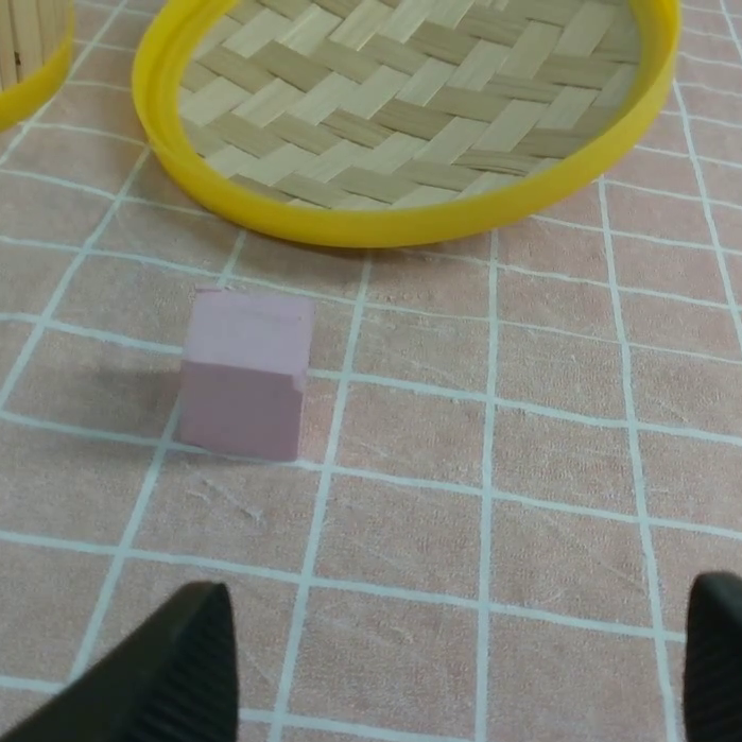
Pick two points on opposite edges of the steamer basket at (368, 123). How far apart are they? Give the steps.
Real span ≈ 20.0 cm
Opposite edges: (143, 123), (650, 123)
Span in pixels = 650 - 143 = 507 px
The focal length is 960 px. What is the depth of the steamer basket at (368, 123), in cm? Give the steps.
Distance from the camera = focal length * real span / span in pixels = 960 * 20.0 / 507 = 37.9 cm
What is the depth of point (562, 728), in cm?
23.9
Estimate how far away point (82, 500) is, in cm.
26.6
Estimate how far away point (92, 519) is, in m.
0.262
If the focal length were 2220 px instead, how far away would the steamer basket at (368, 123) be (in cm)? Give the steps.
Distance from the camera = focal length * real span / span in pixels = 2220 * 20.0 / 507 = 87.6 cm
